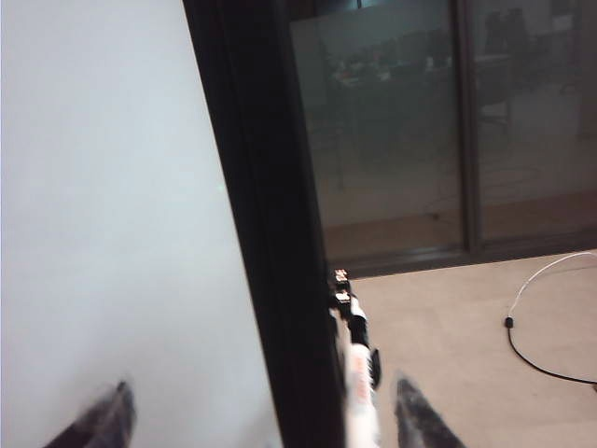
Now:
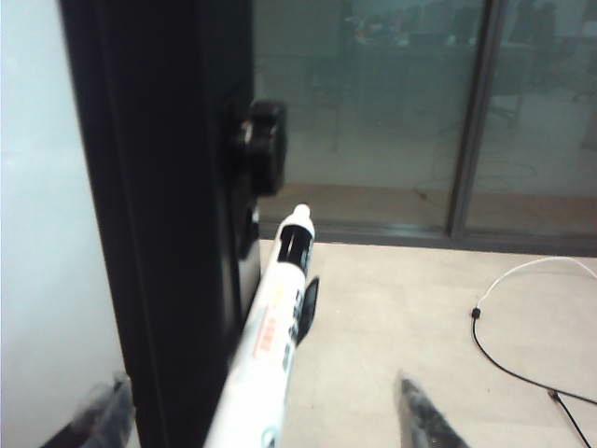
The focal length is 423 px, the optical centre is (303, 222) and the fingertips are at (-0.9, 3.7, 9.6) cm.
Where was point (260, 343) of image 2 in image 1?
[359, 394]
